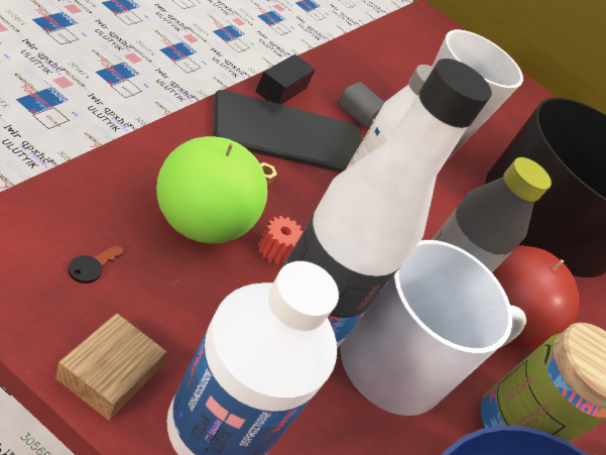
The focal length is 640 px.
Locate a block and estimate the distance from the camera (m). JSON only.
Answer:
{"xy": [284, 80], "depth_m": 0.607}

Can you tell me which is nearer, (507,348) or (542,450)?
(542,450)

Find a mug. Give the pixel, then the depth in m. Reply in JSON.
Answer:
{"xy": [411, 351], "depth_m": 0.394}

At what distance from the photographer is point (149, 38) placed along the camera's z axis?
1913 mm

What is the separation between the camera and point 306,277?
0.973ft

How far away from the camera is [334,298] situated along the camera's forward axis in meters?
0.295

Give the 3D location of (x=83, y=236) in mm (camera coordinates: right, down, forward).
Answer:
(-147, 6, 443)

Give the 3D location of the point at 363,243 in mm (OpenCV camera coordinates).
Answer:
(32, 9, 335)

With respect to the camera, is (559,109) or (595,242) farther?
(559,109)

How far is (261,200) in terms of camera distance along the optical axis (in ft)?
1.482

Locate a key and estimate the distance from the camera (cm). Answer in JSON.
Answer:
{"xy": [92, 265], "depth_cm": 42.7}

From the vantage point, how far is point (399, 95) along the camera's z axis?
0.495m

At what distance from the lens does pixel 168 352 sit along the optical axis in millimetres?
409

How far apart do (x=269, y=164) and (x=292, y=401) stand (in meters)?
0.276

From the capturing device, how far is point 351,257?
0.344 meters

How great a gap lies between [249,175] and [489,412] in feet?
0.785

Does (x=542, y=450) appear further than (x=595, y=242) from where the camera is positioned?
No

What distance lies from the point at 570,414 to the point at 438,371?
0.089 meters

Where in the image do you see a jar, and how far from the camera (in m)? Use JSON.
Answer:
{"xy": [564, 384], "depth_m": 0.393}

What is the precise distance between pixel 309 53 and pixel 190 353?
1.330 ft

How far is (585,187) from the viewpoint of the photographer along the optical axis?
0.553m
